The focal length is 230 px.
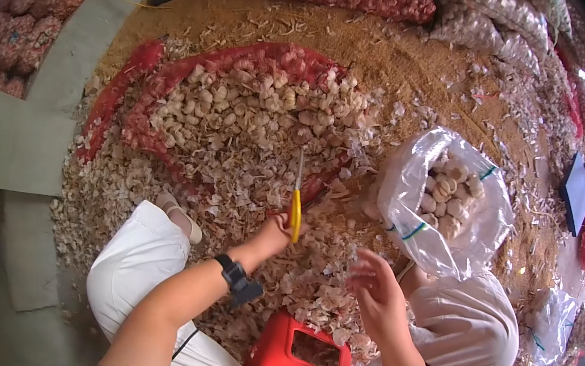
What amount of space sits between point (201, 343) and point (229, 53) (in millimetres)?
826

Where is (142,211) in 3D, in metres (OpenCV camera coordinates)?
(-0.361, 0.063, 0.471)

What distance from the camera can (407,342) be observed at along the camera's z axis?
0.207m

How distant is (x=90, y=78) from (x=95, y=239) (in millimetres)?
1006

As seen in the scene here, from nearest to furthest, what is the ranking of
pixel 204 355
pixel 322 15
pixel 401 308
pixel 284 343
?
pixel 401 308 → pixel 204 355 → pixel 284 343 → pixel 322 15

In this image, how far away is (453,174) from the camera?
0.441m

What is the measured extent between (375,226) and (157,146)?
2.567 feet

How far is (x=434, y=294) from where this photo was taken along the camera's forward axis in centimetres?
39.5

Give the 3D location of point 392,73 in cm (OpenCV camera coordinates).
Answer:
(36.5, -40.6, 72.6)

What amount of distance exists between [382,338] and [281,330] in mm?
389

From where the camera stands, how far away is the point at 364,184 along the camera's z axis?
66.9 cm

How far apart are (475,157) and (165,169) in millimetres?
972

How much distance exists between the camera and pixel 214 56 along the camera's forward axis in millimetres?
675

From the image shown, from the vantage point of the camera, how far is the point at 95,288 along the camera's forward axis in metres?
0.261

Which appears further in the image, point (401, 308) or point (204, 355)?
point (204, 355)

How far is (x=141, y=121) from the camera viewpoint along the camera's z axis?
0.671 m

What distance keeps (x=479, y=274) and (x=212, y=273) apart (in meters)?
0.523

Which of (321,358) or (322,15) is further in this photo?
(322,15)

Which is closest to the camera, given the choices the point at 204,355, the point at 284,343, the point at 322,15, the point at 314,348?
the point at 204,355

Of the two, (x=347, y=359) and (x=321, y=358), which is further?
(x=321, y=358)

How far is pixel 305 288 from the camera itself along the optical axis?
0.622m

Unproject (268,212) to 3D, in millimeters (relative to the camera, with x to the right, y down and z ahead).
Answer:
(-71, 90, 691)

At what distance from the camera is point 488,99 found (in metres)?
0.668
